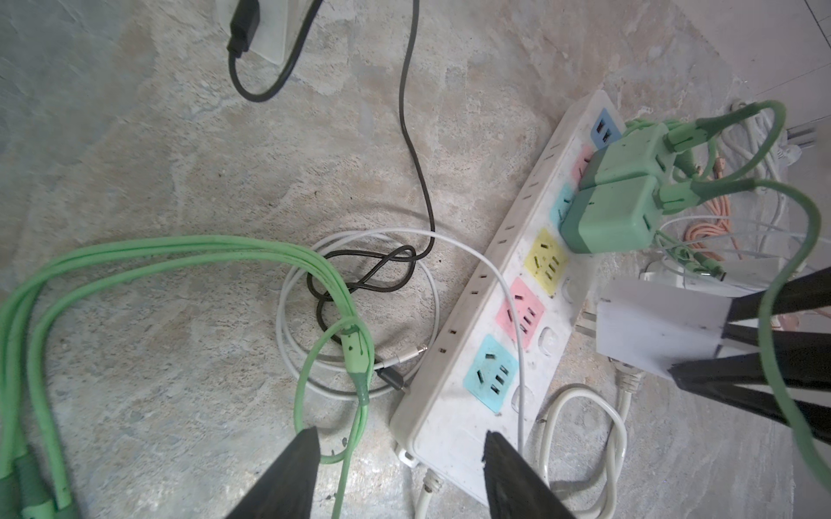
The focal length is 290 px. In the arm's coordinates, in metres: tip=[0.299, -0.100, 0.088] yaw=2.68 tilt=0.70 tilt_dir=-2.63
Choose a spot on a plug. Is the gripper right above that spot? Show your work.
Plug: at (243, 24)
Spot straight below the gripper: (336, 383)
Error right in the image ≈ -0.053 m
Error up in the image ≈ 0.156 m
Image right, in the arm's axes = (cos(yaw), sin(yaw)) = (cos(2.68), sin(2.68)) = (-0.895, 0.445)
Image up, in the arm's axes = (-sin(yaw), cos(yaw)) = (-0.445, -0.895)
Move = error right * image right + error up * image up = -0.053 * (-0.895, 0.445) + 0.156 * (-0.445, -0.895) = (-0.022, -0.163) m
Target = tip + move = (0.299, -0.100) + (-0.022, -0.163) = (0.277, -0.263) m
Distance to move = sqrt((-0.022)^2 + (-0.163)^2) = 0.164 m
Lined up (within 0.02 m)? 0.164 >= 0.02, so no
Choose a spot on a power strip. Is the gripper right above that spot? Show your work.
Power strip: at (460, 401)
Spot straight below the gripper: (336, 383)
Error right in the image ≈ 0.066 m
Error up in the image ≈ -0.011 m
Image right, in the arm's axes = (cos(yaw), sin(yaw)) = (cos(2.68), sin(2.68)) = (-0.895, 0.445)
Image up, in the arm's axes = (-sin(yaw), cos(yaw)) = (-0.445, -0.895)
Move = error right * image right + error up * image up = 0.066 * (-0.895, 0.445) + (-0.011) * (-0.445, -0.895) = (-0.054, 0.039) m
Target = tip + move = (0.299, -0.100) + (-0.054, 0.039) = (0.245, -0.061) m
Distance to move = sqrt((-0.054)^2 + 0.039^2) = 0.067 m
Lined up (within 0.02 m)? 0.067 >= 0.02, so no
